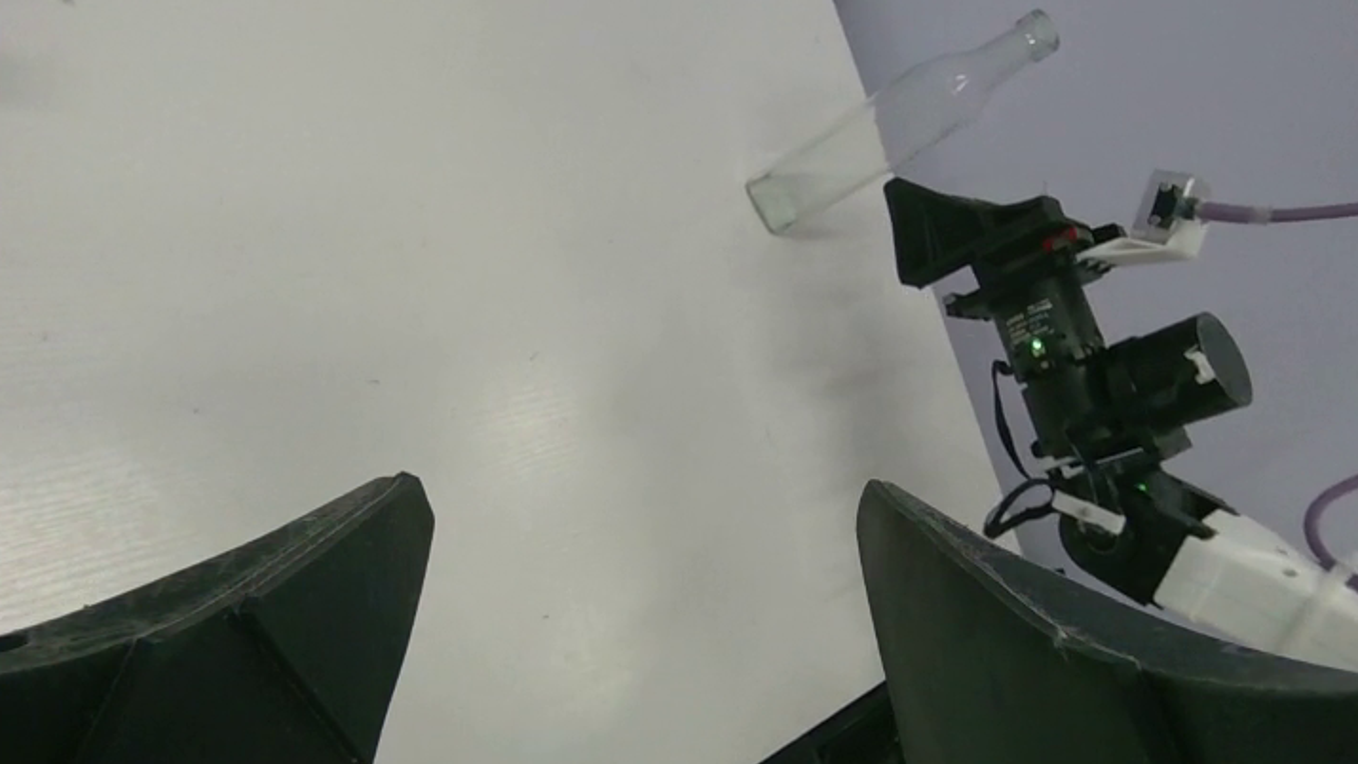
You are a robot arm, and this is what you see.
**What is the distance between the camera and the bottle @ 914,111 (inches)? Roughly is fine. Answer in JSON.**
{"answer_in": 23}

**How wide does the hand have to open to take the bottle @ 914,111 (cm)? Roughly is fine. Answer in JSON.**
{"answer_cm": 5}

